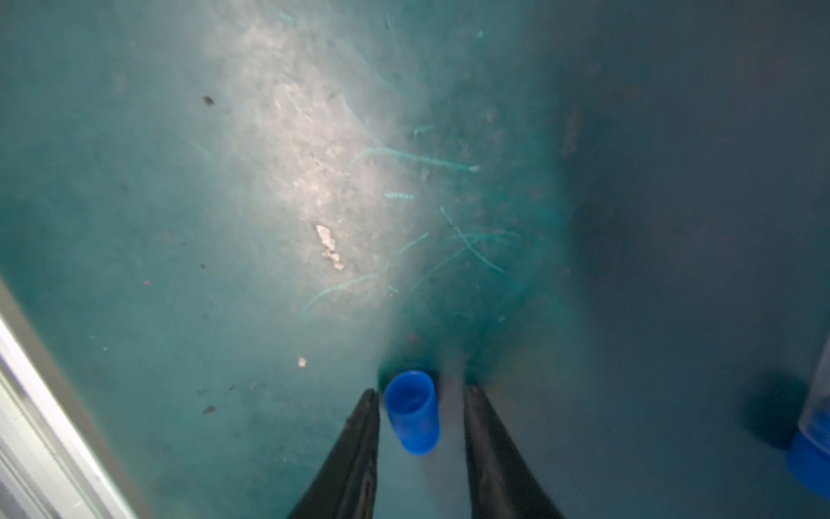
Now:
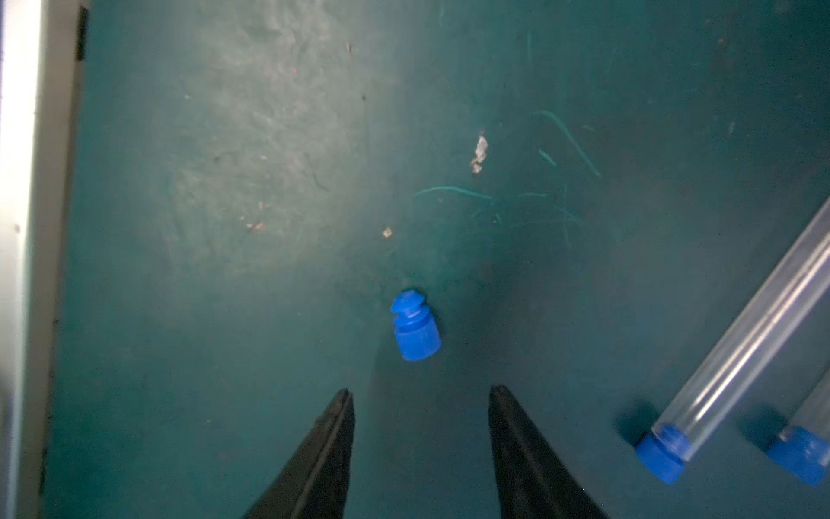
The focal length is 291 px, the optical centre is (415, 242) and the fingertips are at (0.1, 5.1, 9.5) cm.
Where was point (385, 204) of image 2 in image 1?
[284, 337]
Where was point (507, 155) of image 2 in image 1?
[353, 232]
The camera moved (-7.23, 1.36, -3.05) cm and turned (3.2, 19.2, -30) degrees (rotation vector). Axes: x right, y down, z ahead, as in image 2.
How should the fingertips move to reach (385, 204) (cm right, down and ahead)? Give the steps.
Same point in image 1: (284, 337)
Lens distortion: small
Corrected for the turn = (284, 337) rotated by (-3.2, -19.2, 30) degrees = (91, 252)
Disparity in x = 91 - 385 = -294 px
Pixels from centre = 91 - 415 = -324 px
Depth = (focal length * move right - pixels from centre * move ahead) / disparity = (291 * (-7.23) - (-324) * (-3.05)) / (-294) = (-2103.93 - 988.2) / (-294) = -3092.13 / (-294) = 10.5 cm
Right of the camera = (x - centre x) * depth / focal length = (385 - 415) * 10.5 / 291 = -1.1 cm
Down from the camera = (y - centre y) * depth / focal length = (204 - 242) * 10.5 / 291 = -1.4 cm
Offset = (right, down, depth) - fingertips = (-1.1, -1.4, 10.5) - (0.1, 5.1, 9.5) = (-1.2, -6.5, 1.0) cm
If I closed now, would that point be between the fingertips? no
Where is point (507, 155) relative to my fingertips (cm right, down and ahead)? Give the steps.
Same point in image 1: (353, 232)
Lens distortion: small
Corrected for the turn = (353, 232) rotated by (-3.2, -19.2, 30) degrees = (256, 187)
Disparity in x = 256 - 507 = -251 px
Pixels from centre = 256 - 415 = -159 px
Depth = (focal length * move right - pixels from centre * move ahead) / disparity = (291 * (-7.23) - (-159) * (-3.05)) / (-251) = (-2103.93 - 484.95) / (-251) = -2588.88 / (-251) = 10.3 cm
Right of the camera ~ 3.2 cm
Down from the camera ~ -2.9 cm
Offset = (right, down, depth) - fingertips = (3.2, -2.9, 10.3) - (0.1, 5.1, 9.5) = (3.1, -8.0, 0.8) cm
If I closed now, would that point be between the fingertips? no
